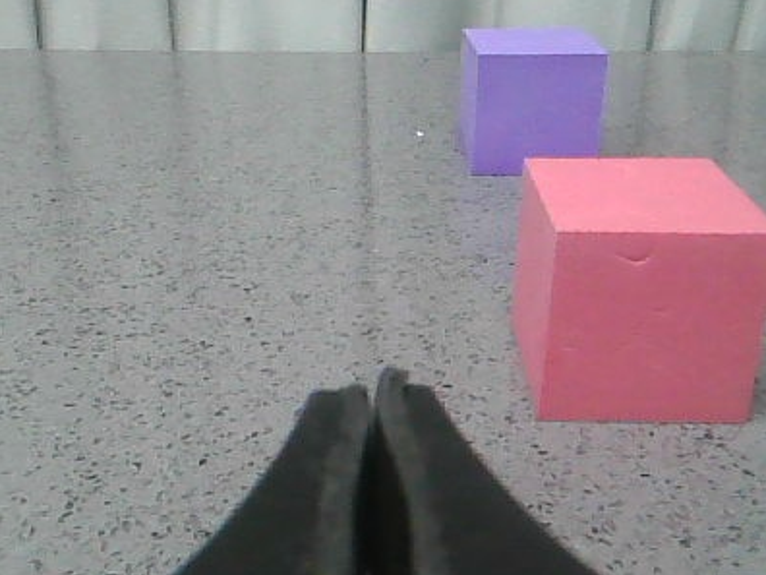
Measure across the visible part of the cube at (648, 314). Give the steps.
Actual size ~ 8.0 cm
Edge pixels: (648, 159), (648, 421)
Size in pixels = 421 - 159 = 262 px
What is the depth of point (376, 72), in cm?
65.0
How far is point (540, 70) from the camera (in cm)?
44.0
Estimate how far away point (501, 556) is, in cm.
7.8
